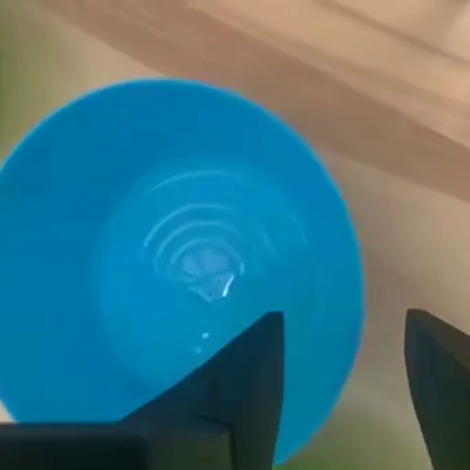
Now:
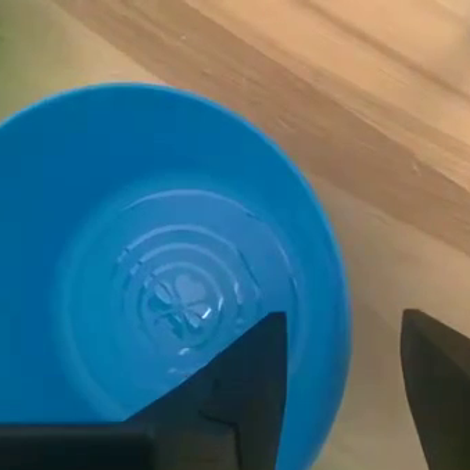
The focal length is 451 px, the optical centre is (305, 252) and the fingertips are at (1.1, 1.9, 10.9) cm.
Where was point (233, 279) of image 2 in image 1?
[252, 247]
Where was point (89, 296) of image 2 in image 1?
[124, 278]
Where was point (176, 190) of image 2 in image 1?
[190, 172]
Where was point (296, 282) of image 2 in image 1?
[309, 244]
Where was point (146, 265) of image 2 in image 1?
[171, 244]
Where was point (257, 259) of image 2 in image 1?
[271, 228]
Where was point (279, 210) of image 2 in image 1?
[287, 177]
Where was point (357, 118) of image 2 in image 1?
[344, 85]
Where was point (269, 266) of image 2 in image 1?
[283, 233]
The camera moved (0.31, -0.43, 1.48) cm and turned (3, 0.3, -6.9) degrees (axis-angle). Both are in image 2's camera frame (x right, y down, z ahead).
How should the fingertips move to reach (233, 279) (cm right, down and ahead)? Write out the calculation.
In image 1: (252, 247)
Lens distortion: small
Without the rotation = (252, 247) rotated by (-3, -0.3, 6.9) degrees = (249, 264)
Disparity in x = 249 - 233 = 16 px
Pixels from centre = 249 - 305 = -56 px
Depth = (focal length * move right - pixels from centre * move ahead) / disparity = (451 * 0.31 - (-56) * 1.48) / 16 = (139.81 - (-82.88)) / 16 = 222.69 / 16 = 13.9 cm
Right of the camera = (x - centre x) * depth / focal length = (233 - 305) * 13.9 / 451 = -2.2 cm
Down from the camera = (y - centre y) * depth / focal length = (279 - 252) * 13.9 / 451 = 0.8 cm
From the fingertips = (right, down, depth) - fingertips = (-2.2, 0.8, 13.9) - (1.1, 1.9, 10.9) = (-3.3, -1.1, 3.0) cm
Is that point where the fingertips would close? no
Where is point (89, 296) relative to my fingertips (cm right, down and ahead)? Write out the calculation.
In image 1: (124, 278)
Lens distortion: small
Without the rotation = (124, 278) rotated by (-3, -0.3, 6.9) degrees = (117, 280)
Disparity in x = 117 - 89 = 28 px
Pixels from centre = 117 - 305 = -188 px
Depth = (focal length * move right - pixels from centre * move ahead) / disparity = (451 * 0.31 - (-188) * 1.48) / 28 = (139.81 - (-278.24)) / 28 = 418.05 / 28 = 14.9 cm
Right of the camera = (x - centre x) * depth / focal length = (89 - 305) * 14.9 / 451 = -7.1 cm
Down from the camera = (y - centre y) * depth / focal length = (296 - 252) * 14.9 / 451 = 1.5 cm
From the fingertips = (right, down, depth) - fingertips = (-7.1, 1.5, 14.9) - (1.1, 1.9, 10.9) = (-8.2, -0.4, 4.0) cm
Is that point where the fingertips would close? no
